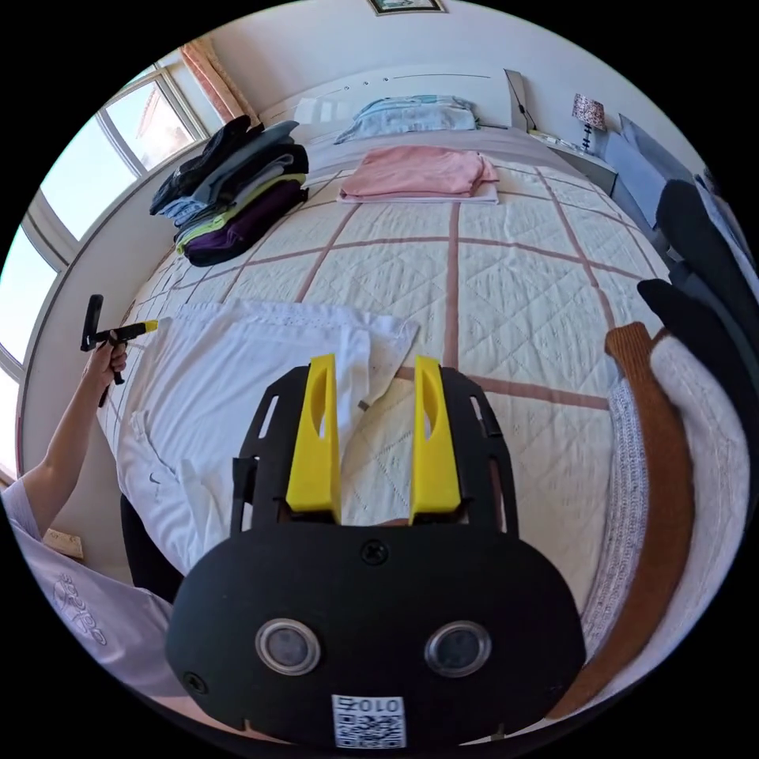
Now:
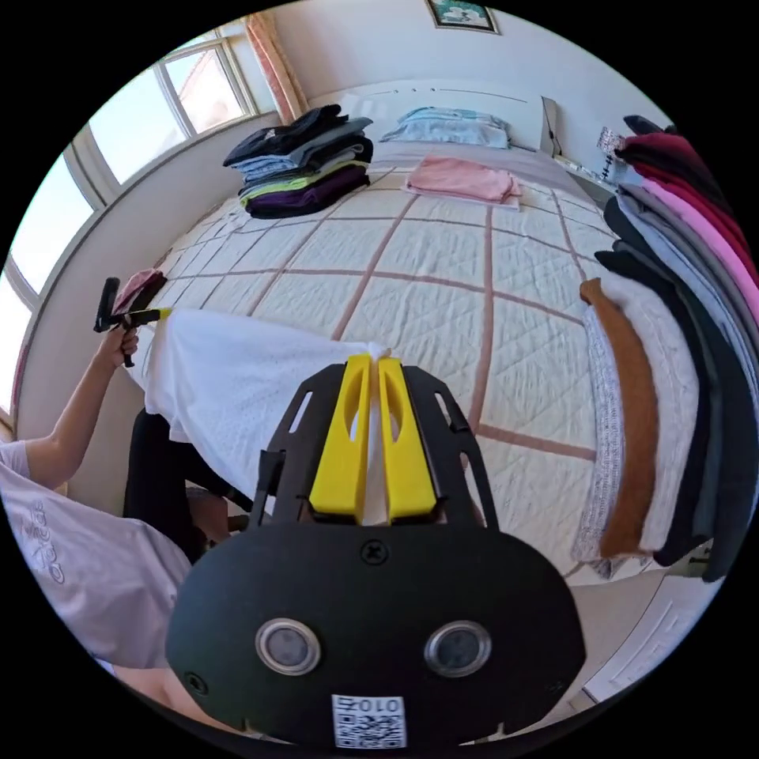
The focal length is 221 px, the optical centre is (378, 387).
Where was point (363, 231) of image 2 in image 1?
[280, 277]
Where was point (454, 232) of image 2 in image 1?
[399, 258]
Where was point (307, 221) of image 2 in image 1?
[230, 270]
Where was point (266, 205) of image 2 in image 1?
[198, 250]
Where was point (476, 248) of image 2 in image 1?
[432, 284]
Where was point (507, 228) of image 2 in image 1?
[482, 235]
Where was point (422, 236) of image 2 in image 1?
[351, 276]
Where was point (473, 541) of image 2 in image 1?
on the gripper
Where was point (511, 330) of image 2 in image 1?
hidden
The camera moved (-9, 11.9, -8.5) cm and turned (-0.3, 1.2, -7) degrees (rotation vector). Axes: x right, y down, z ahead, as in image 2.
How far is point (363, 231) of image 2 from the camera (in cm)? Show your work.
In image 1: (280, 277)
Lens distortion: too large to triangulate
Estimated depth ≈ 33.9 cm
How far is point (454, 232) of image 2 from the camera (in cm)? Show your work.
In image 1: (399, 258)
Lens distortion: too large to triangulate
Estimated depth ≈ 30.4 cm
